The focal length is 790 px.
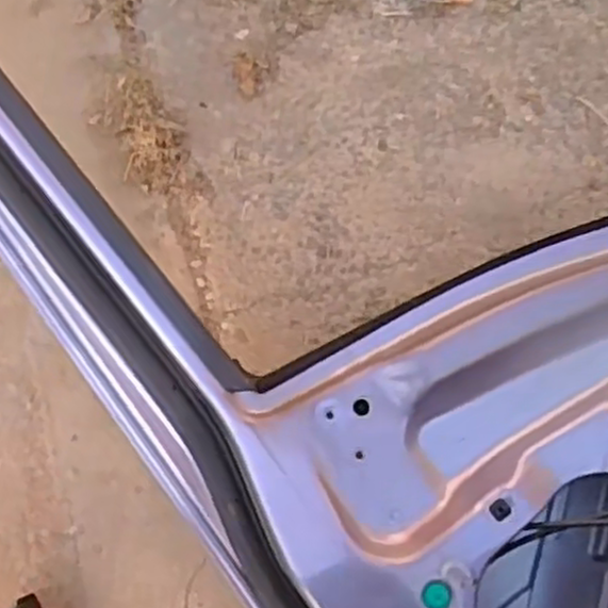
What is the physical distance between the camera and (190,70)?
819mm

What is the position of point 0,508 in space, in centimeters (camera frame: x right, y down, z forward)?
(-26.9, 18.1, 69.6)

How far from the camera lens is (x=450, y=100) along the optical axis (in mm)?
828

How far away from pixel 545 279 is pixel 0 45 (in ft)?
1.99

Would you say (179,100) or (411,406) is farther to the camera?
(179,100)

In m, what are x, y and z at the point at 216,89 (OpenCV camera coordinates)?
(-0.091, -0.223, 0.812)

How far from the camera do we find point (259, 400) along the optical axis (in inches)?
22.89

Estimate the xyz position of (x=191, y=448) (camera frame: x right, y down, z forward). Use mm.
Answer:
(-85, 109, 594)

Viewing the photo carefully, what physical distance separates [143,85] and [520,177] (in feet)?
1.30

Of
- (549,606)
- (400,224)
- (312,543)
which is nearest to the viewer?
(312,543)

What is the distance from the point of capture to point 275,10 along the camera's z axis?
84.6cm

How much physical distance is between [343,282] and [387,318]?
0.15 meters

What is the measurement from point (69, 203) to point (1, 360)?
0.21 meters

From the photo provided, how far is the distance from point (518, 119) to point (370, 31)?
0.18 m

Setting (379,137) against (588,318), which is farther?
(379,137)

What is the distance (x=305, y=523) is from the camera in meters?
0.56

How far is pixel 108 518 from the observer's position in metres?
0.69

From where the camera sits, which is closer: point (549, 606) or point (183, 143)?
point (549, 606)

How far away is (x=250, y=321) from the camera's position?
74.8cm

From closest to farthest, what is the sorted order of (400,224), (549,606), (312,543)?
(312,543)
(549,606)
(400,224)

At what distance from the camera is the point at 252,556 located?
0.59m

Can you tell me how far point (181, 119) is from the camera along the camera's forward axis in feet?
2.63

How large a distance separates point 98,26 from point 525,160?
0.47 meters
